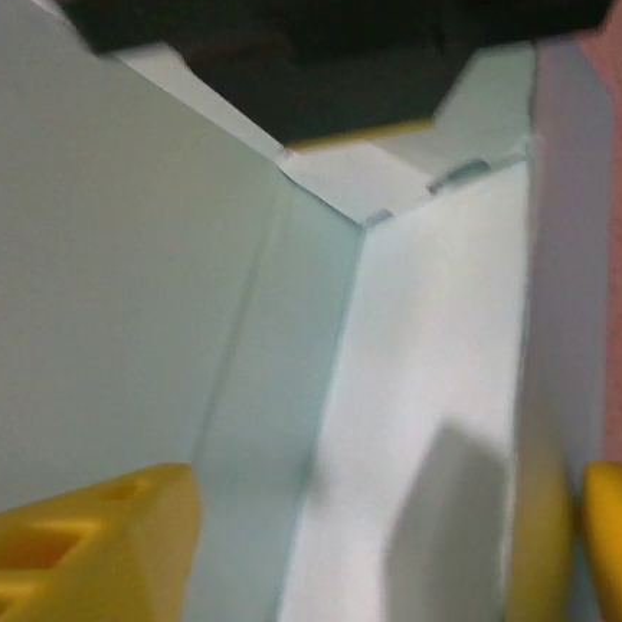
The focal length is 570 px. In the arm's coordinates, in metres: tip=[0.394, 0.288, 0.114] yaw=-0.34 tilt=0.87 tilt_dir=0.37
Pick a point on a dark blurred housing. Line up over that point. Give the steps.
Dark blurred housing: at (318, 17)
Where the gripper would land: (188, 425)
Gap right in the picture ≈ -0.026 m (measured parallel to the ground, though from here the point appears right of the landing spot)
Gap up in the picture ≈ 0.063 m
Picture right, in the arm's axes = (cos(yaw), sin(yaw)) = (cos(-0.34), sin(-0.34)) = (0.943, -0.333)
Picture up, in the arm's axes = (-sin(yaw), cos(yaw)) = (0.333, 0.943)
Move = gap right × picture right + gap up × picture up = -0.026 × (0.943, -0.333) + 0.063 × (0.333, 0.943) = (-0.004, 0.068) m
Goal = tip + move = (0.394, 0.288) + (-0.004, 0.068) = (0.390, 0.356) m
Distance to move = √((-0.004)² + 0.068²) = 0.068 m
Lined up to begin with (within 0.02 m)? 0.068 ≥ 0.02, so no
